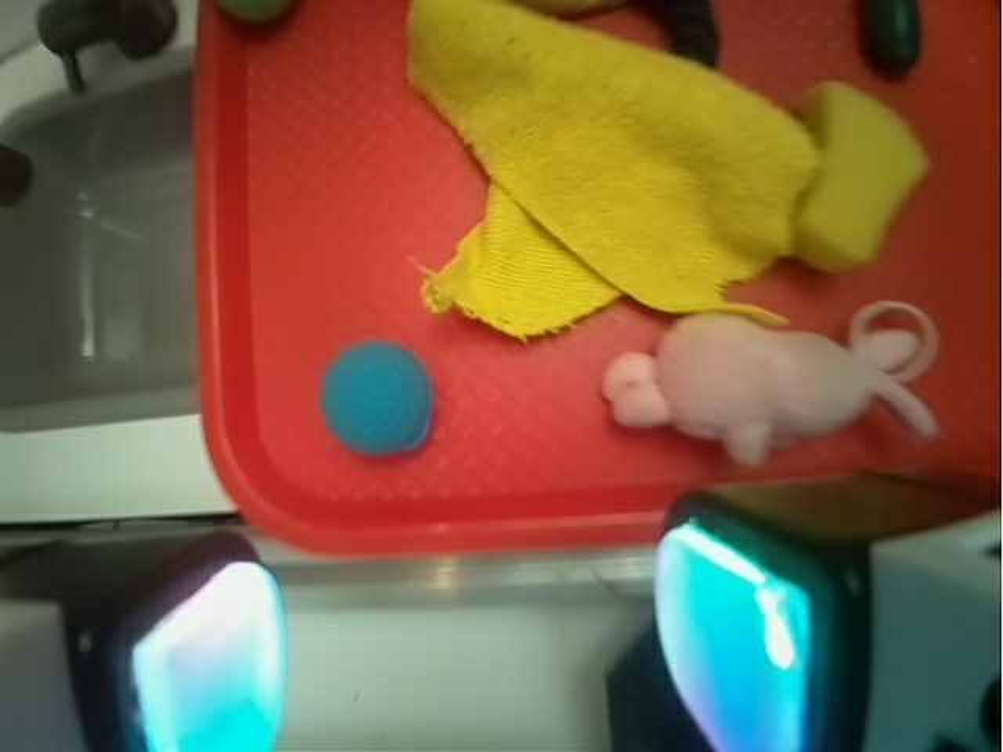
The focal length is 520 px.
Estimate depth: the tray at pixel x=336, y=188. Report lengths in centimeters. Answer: I'd estimate 20.5 centimeters.
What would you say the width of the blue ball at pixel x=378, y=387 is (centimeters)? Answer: It measures about 3.7 centimeters.
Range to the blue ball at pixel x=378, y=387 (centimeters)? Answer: 17.2 centimeters.
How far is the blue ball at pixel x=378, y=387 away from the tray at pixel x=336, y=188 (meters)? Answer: They're about 0.089 meters apart.
